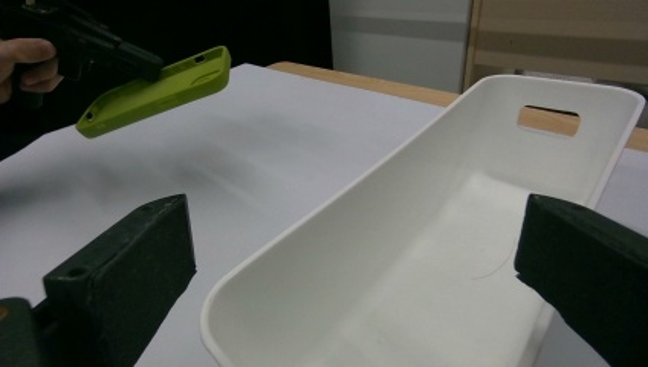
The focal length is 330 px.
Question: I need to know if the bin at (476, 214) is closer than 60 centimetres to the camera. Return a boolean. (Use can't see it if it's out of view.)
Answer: true

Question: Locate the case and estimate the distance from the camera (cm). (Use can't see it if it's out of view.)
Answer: (156, 90), 32.1 centimetres

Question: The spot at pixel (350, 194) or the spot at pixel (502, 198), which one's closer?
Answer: Comparing how far the spot at pixel (502, 198) and the spot at pixel (350, 194) are from the camera, the nearer is the spot at pixel (350, 194).

